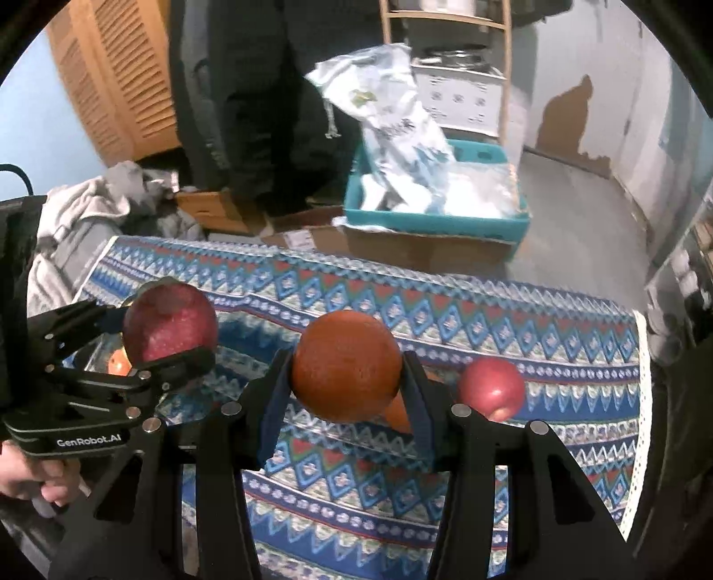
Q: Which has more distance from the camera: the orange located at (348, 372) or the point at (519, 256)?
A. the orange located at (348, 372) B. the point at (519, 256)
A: B.
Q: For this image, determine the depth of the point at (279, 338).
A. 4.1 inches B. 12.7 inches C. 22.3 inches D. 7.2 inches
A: B.
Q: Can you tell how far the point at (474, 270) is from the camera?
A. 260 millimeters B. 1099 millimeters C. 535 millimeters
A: C.
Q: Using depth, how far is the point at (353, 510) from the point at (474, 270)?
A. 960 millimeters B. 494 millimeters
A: B.
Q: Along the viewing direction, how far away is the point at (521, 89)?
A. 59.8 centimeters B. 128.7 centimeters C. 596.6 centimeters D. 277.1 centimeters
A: A.
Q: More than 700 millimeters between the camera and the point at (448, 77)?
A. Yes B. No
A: B.
